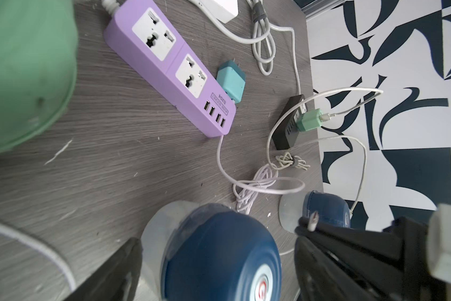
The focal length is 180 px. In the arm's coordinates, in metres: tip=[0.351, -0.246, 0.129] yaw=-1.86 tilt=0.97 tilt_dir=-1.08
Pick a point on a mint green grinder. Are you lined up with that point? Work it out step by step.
Mint green grinder: pixel (8, 71)
Spot straight below the gripper: (131, 216)
Gap right in the image ~ -0.079 m
Gap up in the image ~ 0.063 m
Image right, in the arm's axes = (cos(yaw), sin(yaw)) = (cos(-1.86), sin(-1.86)) = (-0.285, -0.958)
Image up, in the arm's axes = (-sin(yaw), cos(yaw)) = (0.958, -0.285)
Move = gap right * image right + gap up * image up = -0.079 * (-0.285, -0.958) + 0.063 * (0.958, -0.285) = (0.083, 0.058) m
Goal = tip + move = (0.351, -0.246) + (0.083, 0.058) = (0.434, -0.188) m
Distance to move = sqrt(0.083**2 + 0.058**2) = 0.101 m
Lined up (within 0.02 m)? 0.101 >= 0.02, so no
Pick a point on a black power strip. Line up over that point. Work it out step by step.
Black power strip: pixel (288, 123)
Spot straight below the gripper: (131, 216)
Gap right in the image ~ 0.299 m
Gap up in the image ~ 0.139 m
Image right, in the arm's axes = (cos(yaw), sin(yaw)) = (cos(-1.86), sin(-1.86)) = (-0.285, -0.958)
Image up, in the arm's axes = (-sin(yaw), cos(yaw)) = (0.958, -0.285)
Move = gap right * image right + gap up * image up = 0.299 * (-0.285, -0.958) + 0.139 * (0.958, -0.285) = (0.048, -0.326) m
Goal = tip + move = (0.351, -0.246) + (0.048, -0.326) = (0.399, -0.572) m
Distance to move = sqrt(0.048**2 + (-0.326)**2) = 0.330 m
Lined up to begin with (within 0.02 m)? 0.330 >= 0.02, so no
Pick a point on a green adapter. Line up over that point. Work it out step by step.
Green adapter: pixel (309, 120)
Spot straight below the gripper: (131, 216)
Gap right in the image ~ 0.336 m
Gap up in the image ~ 0.146 m
Image right, in the arm's axes = (cos(yaw), sin(yaw)) = (cos(-1.86), sin(-1.86)) = (-0.285, -0.958)
Image up, in the arm's axes = (-sin(yaw), cos(yaw)) = (0.958, -0.285)
Move = gap right * image right + gap up * image up = 0.336 * (-0.285, -0.958) + 0.146 * (0.958, -0.285) = (0.044, -0.363) m
Goal = tip + move = (0.351, -0.246) + (0.044, -0.363) = (0.395, -0.609) m
Distance to move = sqrt(0.044**2 + (-0.363)**2) = 0.366 m
Lined up to begin with (within 0.02 m)? 0.366 >= 0.02, so no
